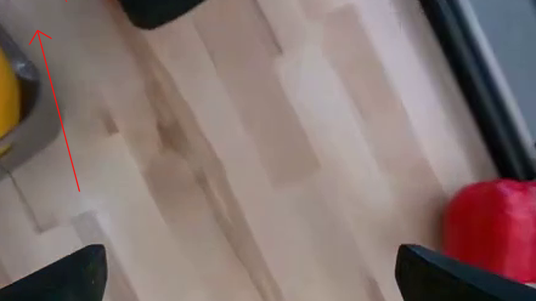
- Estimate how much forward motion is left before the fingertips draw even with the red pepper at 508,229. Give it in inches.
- The along-axis distance from the fingertips to the red pepper at 508,229 works out to 6.0 inches.
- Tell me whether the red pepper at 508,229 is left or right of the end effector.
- The red pepper at 508,229 lies to the gripper's right.
